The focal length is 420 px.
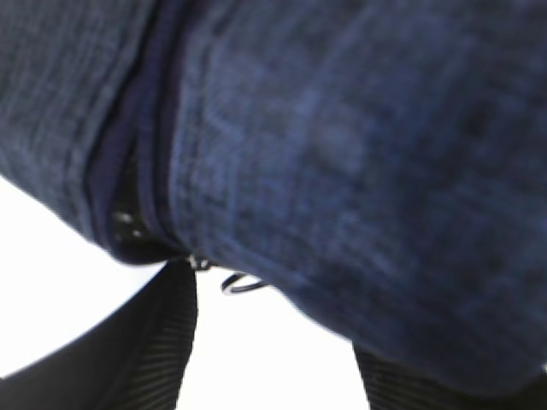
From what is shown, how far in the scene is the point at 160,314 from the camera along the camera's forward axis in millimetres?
85

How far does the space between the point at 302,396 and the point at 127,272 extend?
14.4 cm

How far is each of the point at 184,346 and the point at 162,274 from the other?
20 mm

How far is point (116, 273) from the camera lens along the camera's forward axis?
0.970 ft

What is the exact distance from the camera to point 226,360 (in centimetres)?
25.0

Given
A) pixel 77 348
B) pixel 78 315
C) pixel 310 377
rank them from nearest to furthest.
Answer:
pixel 77 348 < pixel 310 377 < pixel 78 315

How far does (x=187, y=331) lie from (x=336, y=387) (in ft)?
0.465

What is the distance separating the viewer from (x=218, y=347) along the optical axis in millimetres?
253

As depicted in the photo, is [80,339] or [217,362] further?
[217,362]

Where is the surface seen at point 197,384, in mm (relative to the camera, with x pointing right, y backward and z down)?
(-47, -255, 118)

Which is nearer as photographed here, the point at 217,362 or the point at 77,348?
the point at 77,348

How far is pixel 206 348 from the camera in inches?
10.11

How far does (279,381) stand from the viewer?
0.234 metres

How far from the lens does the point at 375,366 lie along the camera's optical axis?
0.316ft

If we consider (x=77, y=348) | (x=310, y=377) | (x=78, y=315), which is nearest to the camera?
(x=77, y=348)

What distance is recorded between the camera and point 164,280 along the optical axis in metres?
0.097

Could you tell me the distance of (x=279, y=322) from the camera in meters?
0.239

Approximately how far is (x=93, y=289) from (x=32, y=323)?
66 millimetres

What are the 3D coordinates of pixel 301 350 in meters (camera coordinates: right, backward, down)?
(0.014, -0.231, 0.088)

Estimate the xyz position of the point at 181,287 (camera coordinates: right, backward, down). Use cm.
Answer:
(-2.2, -9.9, 2.3)

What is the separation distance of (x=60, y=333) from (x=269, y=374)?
0.170 meters

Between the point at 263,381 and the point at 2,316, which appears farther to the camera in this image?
the point at 2,316
